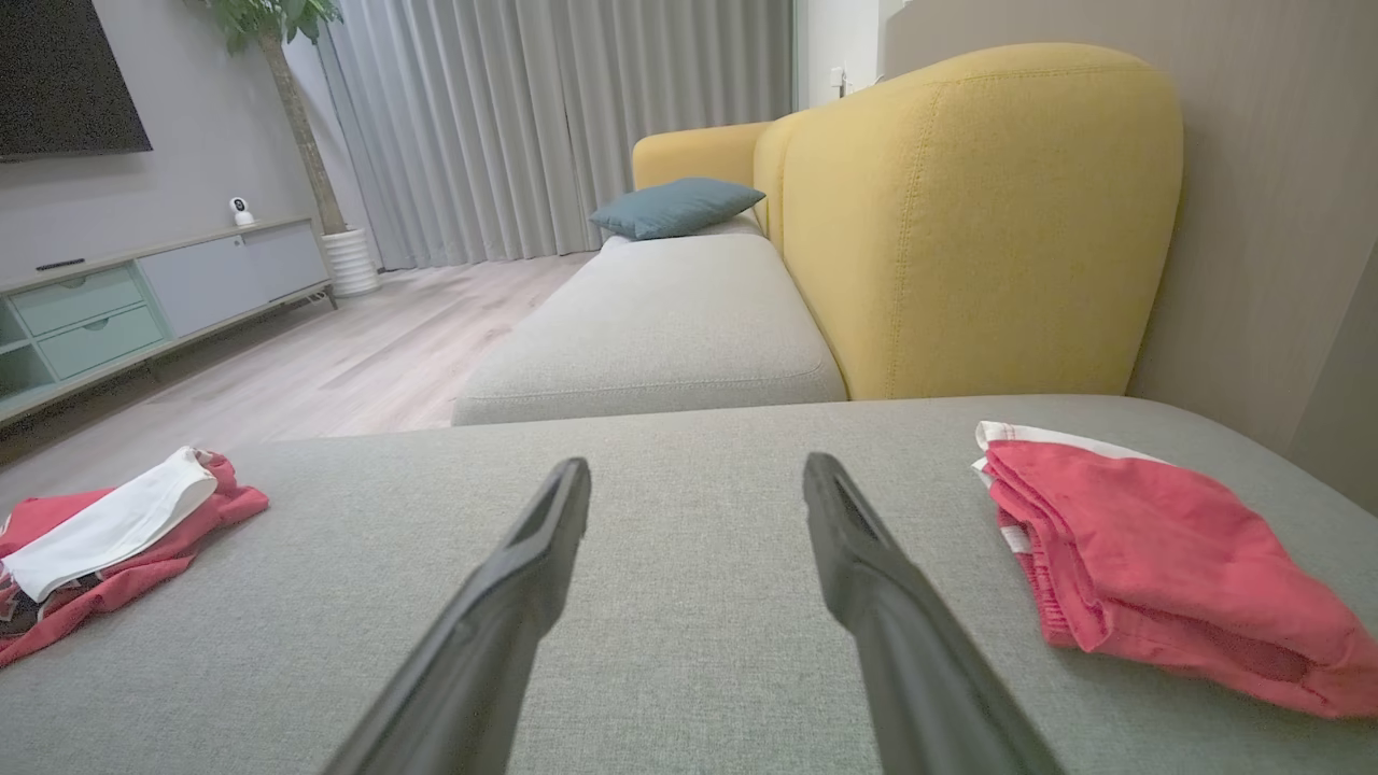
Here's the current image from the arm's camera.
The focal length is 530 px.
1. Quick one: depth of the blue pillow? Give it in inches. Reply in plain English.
Relative to the camera, the blue pillow sits at a depth of 67.2 inches.
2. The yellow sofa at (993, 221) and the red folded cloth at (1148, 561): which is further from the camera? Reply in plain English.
Between the yellow sofa at (993, 221) and the red folded cloth at (1148, 561), the greater distance from the camera belongs to the yellow sofa.
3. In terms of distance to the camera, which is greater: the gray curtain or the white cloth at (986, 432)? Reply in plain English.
Out of the gray curtain and the white cloth at (986, 432), the one further from the camera is the gray curtain.
